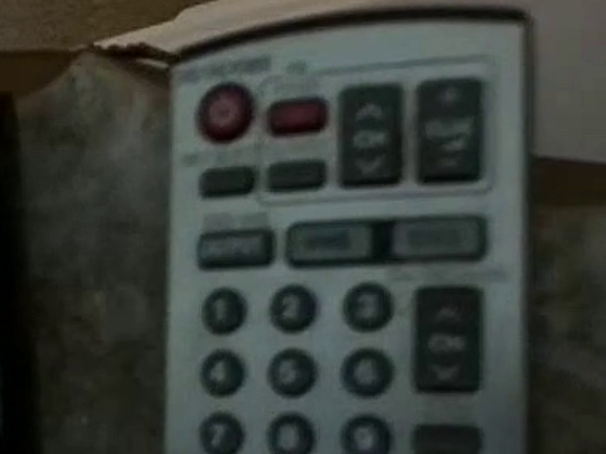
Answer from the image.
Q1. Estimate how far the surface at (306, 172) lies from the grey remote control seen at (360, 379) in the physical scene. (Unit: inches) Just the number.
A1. 1.2

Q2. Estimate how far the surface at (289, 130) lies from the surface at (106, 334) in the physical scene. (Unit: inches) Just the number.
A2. 1.8

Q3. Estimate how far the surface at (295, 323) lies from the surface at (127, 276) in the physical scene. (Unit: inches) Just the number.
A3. 1.4

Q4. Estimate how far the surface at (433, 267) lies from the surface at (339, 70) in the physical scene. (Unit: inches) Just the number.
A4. 1.2

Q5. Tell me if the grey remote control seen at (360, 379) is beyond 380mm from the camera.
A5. no

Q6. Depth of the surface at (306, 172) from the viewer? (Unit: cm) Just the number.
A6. 16.9

